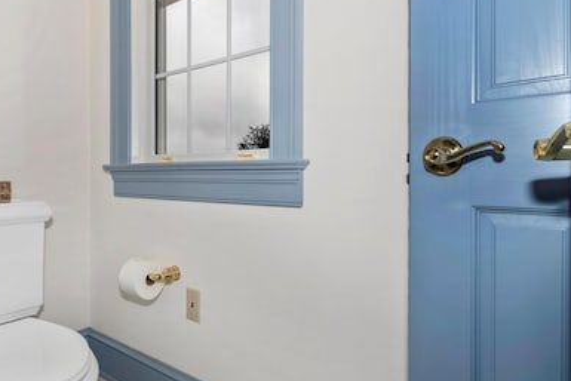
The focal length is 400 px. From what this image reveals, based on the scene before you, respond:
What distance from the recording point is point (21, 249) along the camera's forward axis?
4.50 ft

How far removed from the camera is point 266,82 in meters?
1.41

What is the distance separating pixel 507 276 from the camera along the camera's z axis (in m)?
0.73

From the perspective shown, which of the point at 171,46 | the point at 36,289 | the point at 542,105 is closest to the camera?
the point at 542,105

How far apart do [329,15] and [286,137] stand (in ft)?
1.14

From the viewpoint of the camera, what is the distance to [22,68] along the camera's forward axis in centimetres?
157

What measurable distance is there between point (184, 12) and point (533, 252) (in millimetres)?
1550

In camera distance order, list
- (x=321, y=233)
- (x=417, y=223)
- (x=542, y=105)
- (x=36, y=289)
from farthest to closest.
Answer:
(x=36, y=289), (x=321, y=233), (x=417, y=223), (x=542, y=105)

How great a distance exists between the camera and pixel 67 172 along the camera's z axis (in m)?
1.72

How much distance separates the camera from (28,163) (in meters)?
1.59

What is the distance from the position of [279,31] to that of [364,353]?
93 centimetres

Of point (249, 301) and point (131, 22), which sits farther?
point (131, 22)

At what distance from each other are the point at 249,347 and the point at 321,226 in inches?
19.3

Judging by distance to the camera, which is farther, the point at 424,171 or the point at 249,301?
the point at 249,301

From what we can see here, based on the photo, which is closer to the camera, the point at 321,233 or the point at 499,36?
the point at 499,36

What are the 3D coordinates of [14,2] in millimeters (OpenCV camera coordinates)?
(-1119, -771, 1541)

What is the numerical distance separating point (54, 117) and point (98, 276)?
75cm

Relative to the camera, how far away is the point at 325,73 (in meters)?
1.12

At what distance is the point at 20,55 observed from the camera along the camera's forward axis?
61.3 inches

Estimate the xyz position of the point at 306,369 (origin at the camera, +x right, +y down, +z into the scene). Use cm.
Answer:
(5, 52, 115)

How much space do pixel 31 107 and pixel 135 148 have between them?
1.53 feet

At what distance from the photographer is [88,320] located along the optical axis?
71.3 inches

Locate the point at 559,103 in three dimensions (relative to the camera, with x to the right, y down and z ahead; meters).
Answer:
(0.43, -0.14, 0.68)
